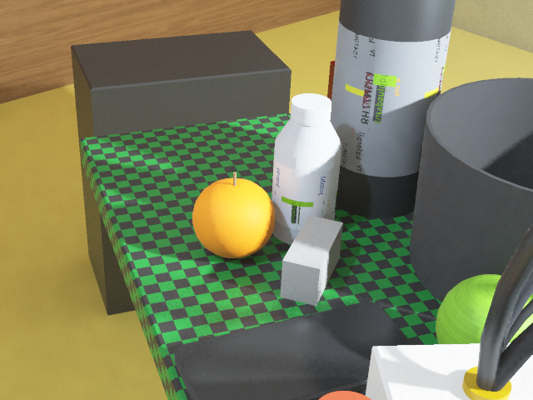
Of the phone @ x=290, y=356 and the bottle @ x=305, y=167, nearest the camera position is the phone.
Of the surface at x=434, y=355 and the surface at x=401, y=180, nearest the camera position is the surface at x=434, y=355.
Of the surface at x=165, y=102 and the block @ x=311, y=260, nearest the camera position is the block @ x=311, y=260.
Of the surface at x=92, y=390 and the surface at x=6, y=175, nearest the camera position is the surface at x=92, y=390.
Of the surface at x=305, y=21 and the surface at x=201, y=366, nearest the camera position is the surface at x=201, y=366.
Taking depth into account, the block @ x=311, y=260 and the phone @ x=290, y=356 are 7.8 cm apart.
